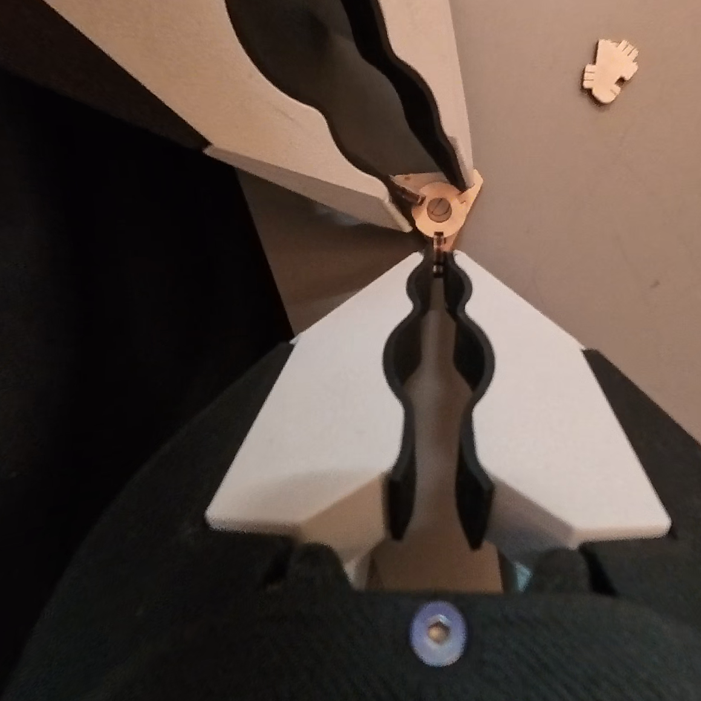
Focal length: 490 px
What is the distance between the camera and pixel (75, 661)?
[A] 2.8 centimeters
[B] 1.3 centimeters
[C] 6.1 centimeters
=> C
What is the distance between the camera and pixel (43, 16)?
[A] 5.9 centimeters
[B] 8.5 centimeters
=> B
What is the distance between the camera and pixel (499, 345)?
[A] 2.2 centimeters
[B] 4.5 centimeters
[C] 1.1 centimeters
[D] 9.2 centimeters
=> D
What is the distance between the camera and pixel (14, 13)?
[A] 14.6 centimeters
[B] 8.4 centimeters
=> B
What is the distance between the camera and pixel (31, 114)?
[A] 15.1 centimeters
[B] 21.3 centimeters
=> A
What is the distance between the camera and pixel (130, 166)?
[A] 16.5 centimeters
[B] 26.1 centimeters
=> A
